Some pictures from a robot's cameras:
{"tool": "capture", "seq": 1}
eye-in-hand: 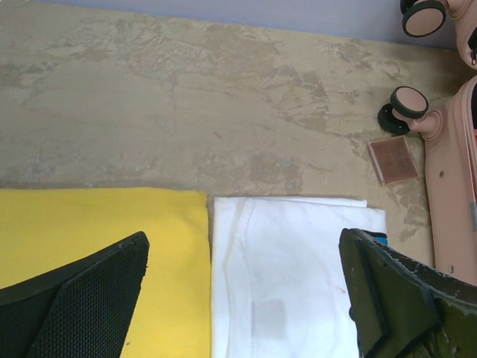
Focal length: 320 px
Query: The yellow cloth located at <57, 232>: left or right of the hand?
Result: Left for the yellow cloth located at <57, 232>.
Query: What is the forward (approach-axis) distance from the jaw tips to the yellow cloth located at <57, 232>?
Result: Roughly 10.0 centimetres ahead of the tips.
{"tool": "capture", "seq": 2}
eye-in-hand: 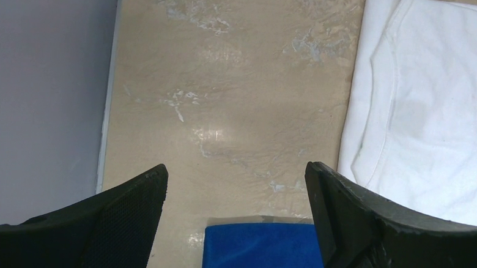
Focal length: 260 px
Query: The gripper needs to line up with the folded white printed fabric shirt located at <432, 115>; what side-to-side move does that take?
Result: Close to 20.9 centimetres right.
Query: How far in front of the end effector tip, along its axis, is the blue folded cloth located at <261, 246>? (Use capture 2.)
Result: The blue folded cloth located at <261, 246>: 0.9 centimetres.
